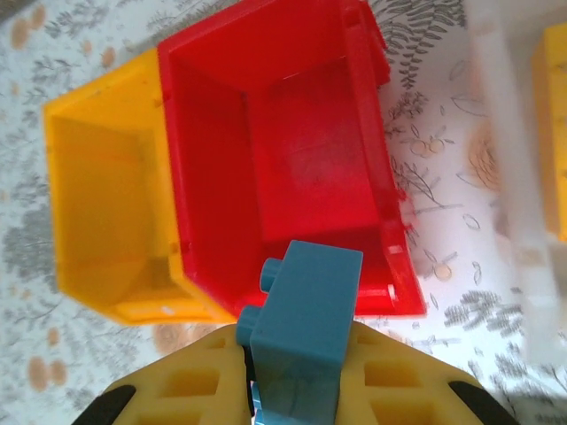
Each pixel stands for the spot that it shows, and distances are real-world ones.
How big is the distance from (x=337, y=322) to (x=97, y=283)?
9.88 inches

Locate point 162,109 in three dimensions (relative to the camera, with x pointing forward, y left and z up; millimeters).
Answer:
(204, 73, 61)

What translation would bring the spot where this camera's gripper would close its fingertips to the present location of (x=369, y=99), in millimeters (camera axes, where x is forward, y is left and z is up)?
(56, -35, 84)

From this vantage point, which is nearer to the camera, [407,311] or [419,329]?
[407,311]

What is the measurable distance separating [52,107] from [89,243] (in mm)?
104

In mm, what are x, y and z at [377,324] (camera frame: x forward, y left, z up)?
(223, -59, -73)

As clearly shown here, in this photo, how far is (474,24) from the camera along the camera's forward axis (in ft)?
0.436

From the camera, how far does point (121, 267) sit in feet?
0.931

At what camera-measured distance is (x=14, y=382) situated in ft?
1.352

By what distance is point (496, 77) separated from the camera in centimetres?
12.9

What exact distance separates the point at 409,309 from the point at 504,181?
82 mm

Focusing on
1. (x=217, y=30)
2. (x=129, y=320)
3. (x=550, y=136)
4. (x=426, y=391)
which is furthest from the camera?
(x=129, y=320)

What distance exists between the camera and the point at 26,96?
408 mm

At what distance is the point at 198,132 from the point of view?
0.211 meters

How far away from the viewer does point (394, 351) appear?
73mm

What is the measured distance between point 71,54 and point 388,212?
39.5cm

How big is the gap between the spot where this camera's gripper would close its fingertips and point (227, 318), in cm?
14.6

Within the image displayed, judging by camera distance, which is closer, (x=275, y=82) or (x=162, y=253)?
(x=275, y=82)

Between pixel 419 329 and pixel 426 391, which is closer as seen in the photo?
pixel 426 391

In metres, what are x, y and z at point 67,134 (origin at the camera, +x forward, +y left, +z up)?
(0.261, 0.166, 0.060)

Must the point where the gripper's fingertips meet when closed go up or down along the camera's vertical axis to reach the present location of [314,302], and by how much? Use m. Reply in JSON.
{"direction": "up", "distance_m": 0.017}

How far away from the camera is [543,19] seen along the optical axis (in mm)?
186

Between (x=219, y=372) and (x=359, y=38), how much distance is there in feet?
0.473

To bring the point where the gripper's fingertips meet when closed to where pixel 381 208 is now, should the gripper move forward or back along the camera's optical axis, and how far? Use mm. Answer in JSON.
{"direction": "forward", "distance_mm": 54}

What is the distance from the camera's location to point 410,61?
216mm

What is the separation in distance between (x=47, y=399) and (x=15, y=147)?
29.8 centimetres

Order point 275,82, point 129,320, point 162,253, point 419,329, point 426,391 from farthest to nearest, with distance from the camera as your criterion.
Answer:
point 162,253
point 129,320
point 275,82
point 419,329
point 426,391
